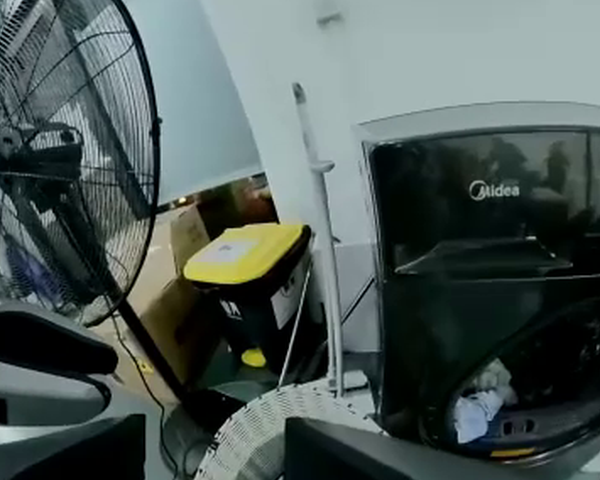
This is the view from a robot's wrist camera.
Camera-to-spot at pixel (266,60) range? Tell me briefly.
I'd say 83.1 cm.
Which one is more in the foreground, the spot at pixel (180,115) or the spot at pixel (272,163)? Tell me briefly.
The spot at pixel (272,163), it seems.
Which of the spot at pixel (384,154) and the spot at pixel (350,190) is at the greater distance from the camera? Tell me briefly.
The spot at pixel (350,190).
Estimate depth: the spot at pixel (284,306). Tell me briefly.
Looks like 90.2 cm.
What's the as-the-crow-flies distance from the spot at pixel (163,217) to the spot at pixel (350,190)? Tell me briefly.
Close to 85.7 cm.
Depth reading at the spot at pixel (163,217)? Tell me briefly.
Close to 114.0 cm.
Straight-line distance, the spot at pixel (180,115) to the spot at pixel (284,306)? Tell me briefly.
About 113.0 cm, straight-line.
